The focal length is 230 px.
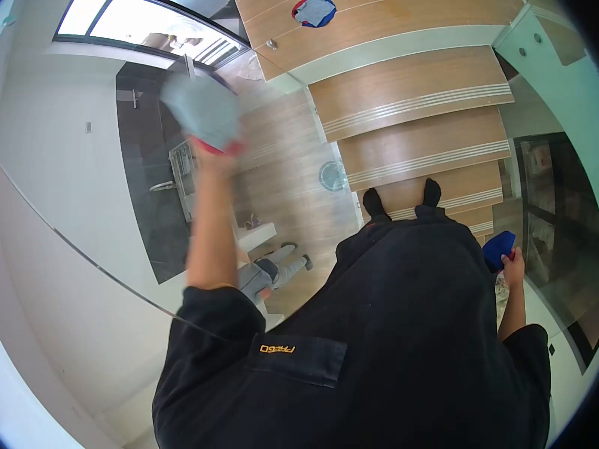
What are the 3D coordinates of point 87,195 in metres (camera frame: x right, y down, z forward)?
(-1.888, -0.257, 1.397)

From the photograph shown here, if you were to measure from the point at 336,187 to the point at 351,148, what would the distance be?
3.997 feet

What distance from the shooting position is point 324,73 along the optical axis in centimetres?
77.3

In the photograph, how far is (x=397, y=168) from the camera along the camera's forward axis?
96.9cm

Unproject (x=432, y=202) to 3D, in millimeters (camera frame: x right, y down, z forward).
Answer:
(726, -115, 1105)

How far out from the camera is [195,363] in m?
0.21

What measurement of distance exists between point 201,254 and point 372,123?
0.80 metres

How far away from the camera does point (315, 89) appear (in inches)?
33.47

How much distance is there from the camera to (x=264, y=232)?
2.58 metres

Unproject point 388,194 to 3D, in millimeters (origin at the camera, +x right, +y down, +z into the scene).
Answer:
(482, -162, 1179)

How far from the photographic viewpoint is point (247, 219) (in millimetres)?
2790

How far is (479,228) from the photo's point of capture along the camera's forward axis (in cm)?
116.2

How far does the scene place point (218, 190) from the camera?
0.35m

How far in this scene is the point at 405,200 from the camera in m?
1.14

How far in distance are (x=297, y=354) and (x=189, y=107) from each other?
1.190ft

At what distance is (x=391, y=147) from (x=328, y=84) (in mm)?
398

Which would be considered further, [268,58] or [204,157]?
[268,58]

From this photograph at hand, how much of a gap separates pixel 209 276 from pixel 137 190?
79.77 inches

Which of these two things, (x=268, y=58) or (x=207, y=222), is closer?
(x=207, y=222)

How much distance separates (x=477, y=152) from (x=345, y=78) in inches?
28.51
